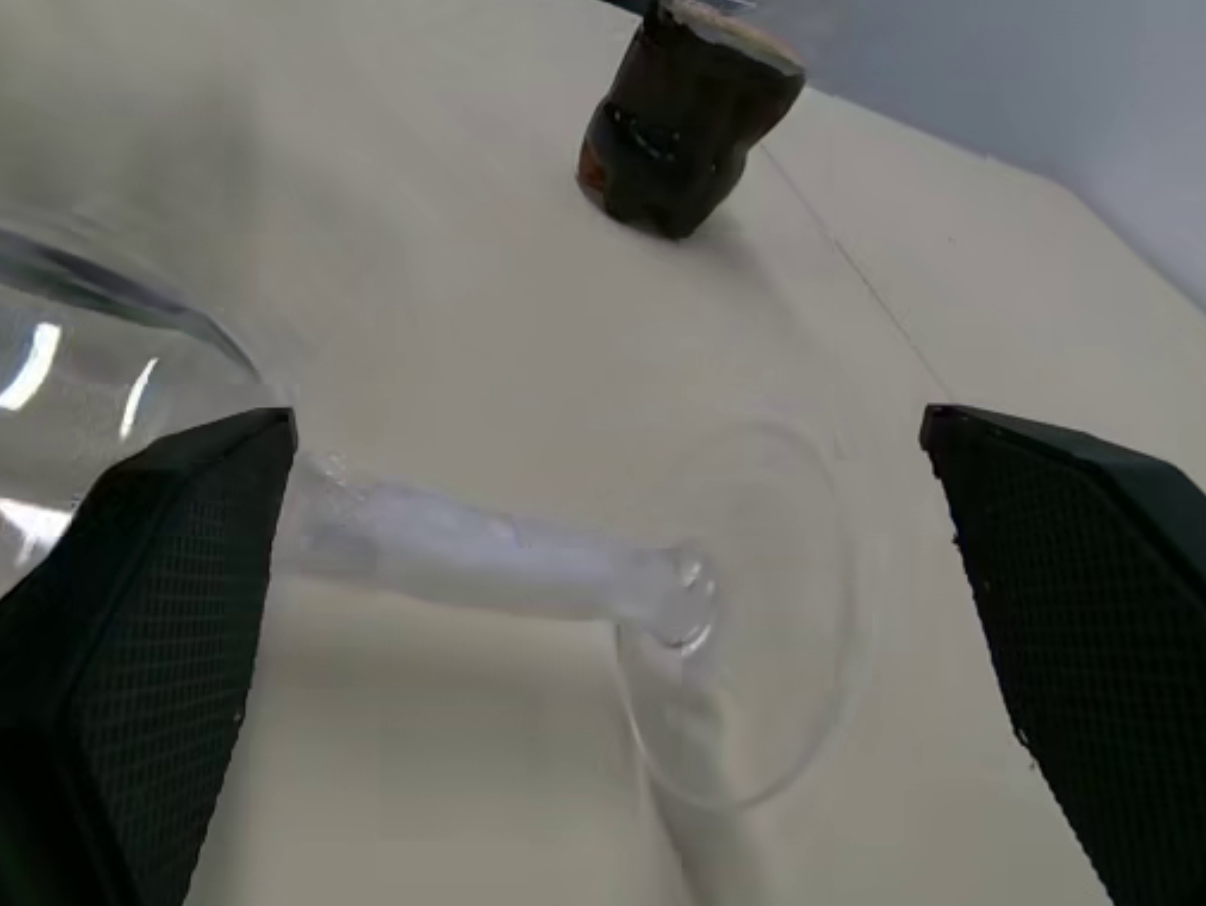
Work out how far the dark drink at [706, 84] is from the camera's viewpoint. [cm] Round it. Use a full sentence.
From the viewpoint of this photo, the dark drink at [706, 84] is 33 centimeters away.

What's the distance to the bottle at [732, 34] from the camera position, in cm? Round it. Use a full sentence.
The z-distance from the camera to the bottle at [732, 34] is 31 centimeters.

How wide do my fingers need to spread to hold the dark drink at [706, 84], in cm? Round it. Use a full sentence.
The span of the dark drink at [706, 84] from edge to edge is 6 centimeters.

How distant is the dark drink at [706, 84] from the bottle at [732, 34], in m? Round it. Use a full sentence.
In the real scene, the bottle at [732, 34] and the dark drink at [706, 84] are separated by 0.02 meters, point to point.

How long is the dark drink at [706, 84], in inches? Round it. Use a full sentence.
In real life, the dark drink at [706, 84] is about 3 inches long.

